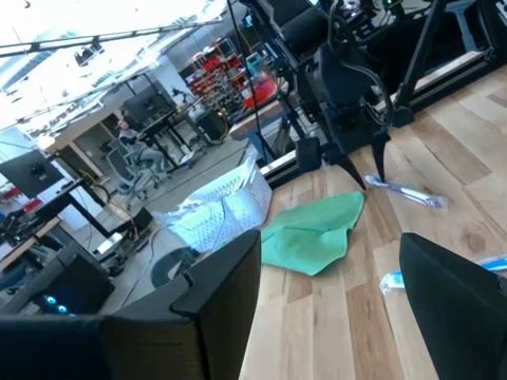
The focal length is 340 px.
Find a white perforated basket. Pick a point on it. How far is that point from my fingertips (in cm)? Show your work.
Where the fingertips would meet: at (336, 252), depth ≈ 11.0 cm
White perforated basket: at (233, 198), depth ≈ 62.7 cm
Ahead = object depth − fingertip depth = 62.7 − 11.0 = 51.7 cm
Right of the fingertips ≈ -14.0 cm
Down from the fingertips ≈ -0.8 cm
Distance = √(ahead² + right² + down²) = √(51.7² + (-14.0)² + (-0.8)²) = 53.6 cm
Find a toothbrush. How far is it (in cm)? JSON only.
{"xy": [433, 201], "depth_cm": 44.7}
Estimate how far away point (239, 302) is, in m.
0.08
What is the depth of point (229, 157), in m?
4.58
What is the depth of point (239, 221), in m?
0.66
